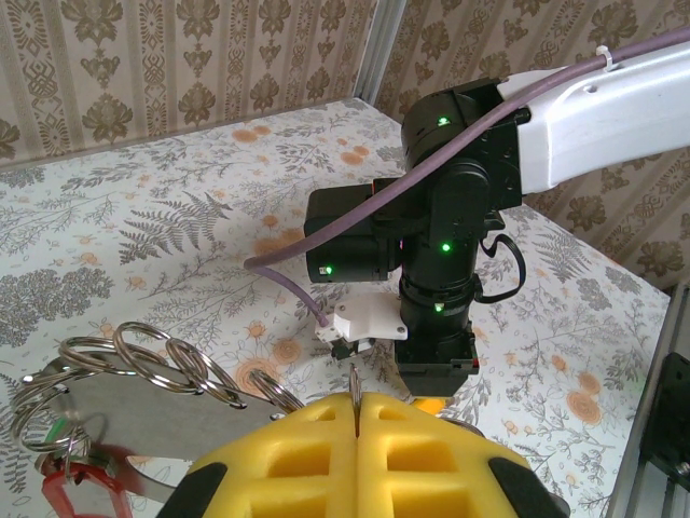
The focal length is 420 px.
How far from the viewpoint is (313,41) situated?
2.567 ft

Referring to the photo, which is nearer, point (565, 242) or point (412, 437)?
point (412, 437)

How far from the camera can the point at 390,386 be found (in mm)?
421

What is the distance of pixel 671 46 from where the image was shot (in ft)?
0.727

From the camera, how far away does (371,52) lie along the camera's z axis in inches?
35.75

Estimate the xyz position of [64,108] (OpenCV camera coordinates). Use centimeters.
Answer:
(-36.7, -19.5, 53.5)

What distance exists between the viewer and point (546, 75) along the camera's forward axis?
0.244 m

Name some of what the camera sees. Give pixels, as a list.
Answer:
- red plastic tag (59, 490)

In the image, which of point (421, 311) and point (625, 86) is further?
point (421, 311)

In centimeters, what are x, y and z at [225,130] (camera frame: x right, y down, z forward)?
(-20.1, -21.2, 68.5)

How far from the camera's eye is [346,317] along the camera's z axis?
0.368m

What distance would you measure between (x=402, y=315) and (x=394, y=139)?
0.553 m

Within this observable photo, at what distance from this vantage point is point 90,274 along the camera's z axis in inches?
16.59

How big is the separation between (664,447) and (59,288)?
64.1 cm

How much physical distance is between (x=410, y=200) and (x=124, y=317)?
0.980ft

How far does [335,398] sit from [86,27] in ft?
1.979

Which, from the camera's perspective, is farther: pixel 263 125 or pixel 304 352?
pixel 263 125

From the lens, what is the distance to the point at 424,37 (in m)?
0.846
